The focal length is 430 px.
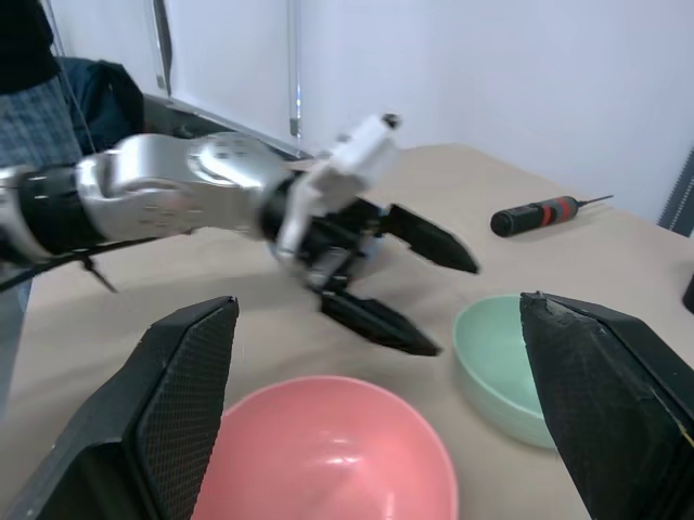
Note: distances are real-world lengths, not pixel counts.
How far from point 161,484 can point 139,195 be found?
237 millimetres

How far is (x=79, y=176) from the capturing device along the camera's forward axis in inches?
10.50

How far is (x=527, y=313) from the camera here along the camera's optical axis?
3.79 inches

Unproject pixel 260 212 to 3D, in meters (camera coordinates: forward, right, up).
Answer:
(0.284, -0.053, 0.032)

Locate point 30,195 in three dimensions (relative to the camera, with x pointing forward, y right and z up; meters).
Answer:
(0.265, -0.193, 0.041)

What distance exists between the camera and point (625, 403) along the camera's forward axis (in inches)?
2.55

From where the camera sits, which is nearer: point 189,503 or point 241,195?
point 189,503

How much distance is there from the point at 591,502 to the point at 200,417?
69 millimetres

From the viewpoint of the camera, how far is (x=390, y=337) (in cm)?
26.1

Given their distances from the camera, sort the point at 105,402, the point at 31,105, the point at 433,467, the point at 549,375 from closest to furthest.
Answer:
the point at 105,402 → the point at 549,375 → the point at 433,467 → the point at 31,105

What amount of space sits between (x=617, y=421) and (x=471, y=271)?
0.848 feet

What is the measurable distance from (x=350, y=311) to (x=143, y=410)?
0.203 m

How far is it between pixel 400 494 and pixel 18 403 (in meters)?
0.277

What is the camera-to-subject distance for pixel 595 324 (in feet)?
0.245

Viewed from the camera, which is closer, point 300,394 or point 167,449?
point 167,449

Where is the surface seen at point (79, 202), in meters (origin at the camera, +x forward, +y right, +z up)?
(0.266, -0.163, 0.037)

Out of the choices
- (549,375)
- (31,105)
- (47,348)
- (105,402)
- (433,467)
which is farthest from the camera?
(31,105)

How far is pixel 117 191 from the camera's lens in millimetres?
263

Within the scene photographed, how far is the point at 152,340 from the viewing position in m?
0.073

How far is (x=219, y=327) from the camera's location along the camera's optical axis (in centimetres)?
9.1

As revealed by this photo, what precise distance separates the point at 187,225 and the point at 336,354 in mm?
157

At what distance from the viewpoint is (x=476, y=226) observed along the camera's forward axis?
0.577 m

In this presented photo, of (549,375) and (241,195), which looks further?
(241,195)
